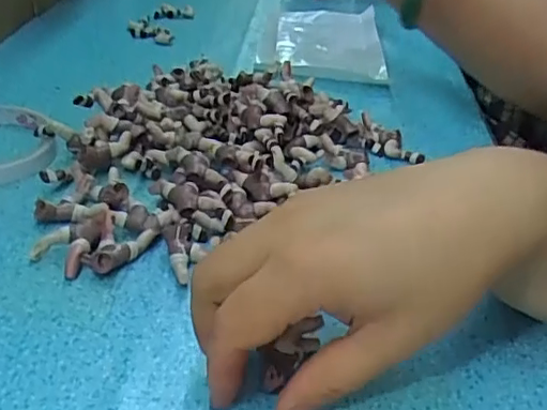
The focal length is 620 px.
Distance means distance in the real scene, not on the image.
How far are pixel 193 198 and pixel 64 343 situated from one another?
0.334 feet

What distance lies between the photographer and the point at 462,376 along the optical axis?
0.901 ft

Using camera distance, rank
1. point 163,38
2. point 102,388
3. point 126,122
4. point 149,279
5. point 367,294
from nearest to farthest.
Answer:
point 367,294
point 102,388
point 149,279
point 126,122
point 163,38

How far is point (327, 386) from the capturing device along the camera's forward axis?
22.9cm

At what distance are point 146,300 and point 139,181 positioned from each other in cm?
10.4

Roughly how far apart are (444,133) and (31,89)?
0.321 metres

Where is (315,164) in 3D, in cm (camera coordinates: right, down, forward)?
(2.7, -2.6, 40.0)

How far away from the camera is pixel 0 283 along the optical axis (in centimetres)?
29.9

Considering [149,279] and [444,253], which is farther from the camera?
[149,279]

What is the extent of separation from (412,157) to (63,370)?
26.7 cm

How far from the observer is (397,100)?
1.673 ft

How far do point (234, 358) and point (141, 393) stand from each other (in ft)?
0.169

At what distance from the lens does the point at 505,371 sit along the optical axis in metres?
0.280

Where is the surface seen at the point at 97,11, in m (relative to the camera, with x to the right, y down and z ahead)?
(-0.188, -0.208, 0.663)

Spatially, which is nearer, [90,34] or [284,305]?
[284,305]

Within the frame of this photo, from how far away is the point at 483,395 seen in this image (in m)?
0.266

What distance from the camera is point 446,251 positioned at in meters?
0.212

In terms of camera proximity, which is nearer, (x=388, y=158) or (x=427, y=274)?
(x=427, y=274)

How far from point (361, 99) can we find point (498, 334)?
0.868ft

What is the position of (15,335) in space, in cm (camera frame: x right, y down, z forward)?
(-11.3, 5.7, 27.3)

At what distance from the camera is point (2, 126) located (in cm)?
42.5

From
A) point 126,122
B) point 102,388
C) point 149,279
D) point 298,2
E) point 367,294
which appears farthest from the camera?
point 298,2

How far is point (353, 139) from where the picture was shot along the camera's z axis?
427 millimetres
